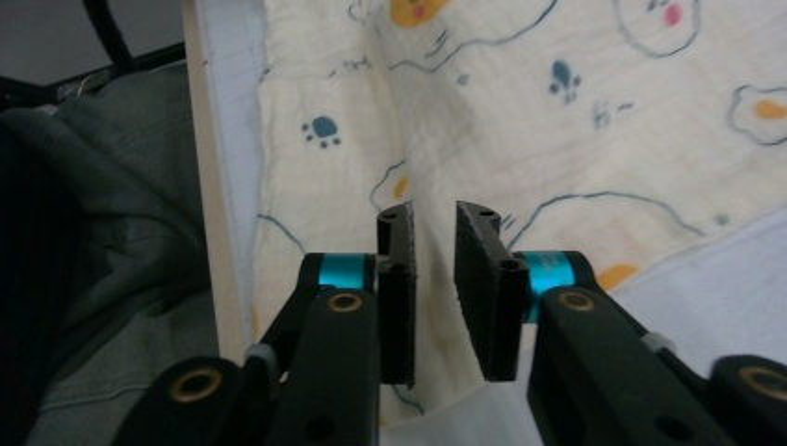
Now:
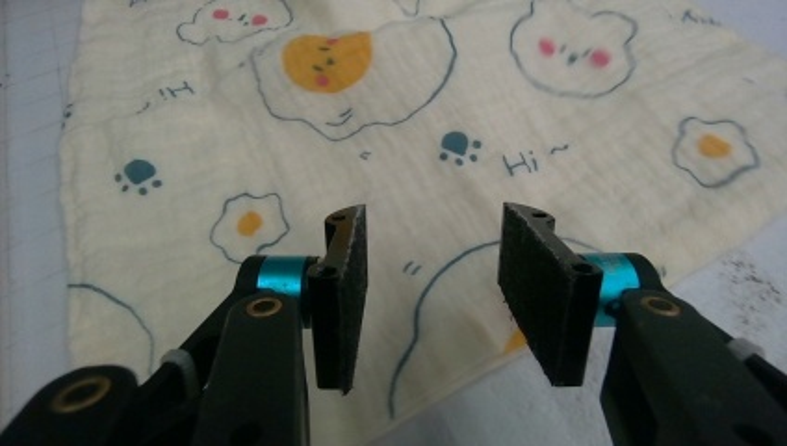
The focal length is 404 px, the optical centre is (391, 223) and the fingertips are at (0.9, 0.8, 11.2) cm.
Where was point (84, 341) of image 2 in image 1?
[262, 262]
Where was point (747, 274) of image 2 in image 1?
out of view
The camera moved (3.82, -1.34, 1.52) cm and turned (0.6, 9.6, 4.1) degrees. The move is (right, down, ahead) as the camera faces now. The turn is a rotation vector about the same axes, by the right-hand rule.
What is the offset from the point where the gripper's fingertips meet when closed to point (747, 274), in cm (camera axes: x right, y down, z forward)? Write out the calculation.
Match in image 1: out of view, so can't triangulate
Estimated depth ≈ 12.9 cm
Right of the camera = (x - centre x) · depth / focal length = (747 - 391) · 12.9 / 404 = 11.4 cm
Down from the camera = (y - centre y) · depth / focal length = (274 - 223) · 12.9 / 404 = 1.6 cm
Offset = (right, down, depth) - fingertips = (11.4, 1.6, 12.9) - (0.9, 0.8, 11.2) = (10.5, 0.8, 1.7) cm
Would the fingertips close on that exact spot? no
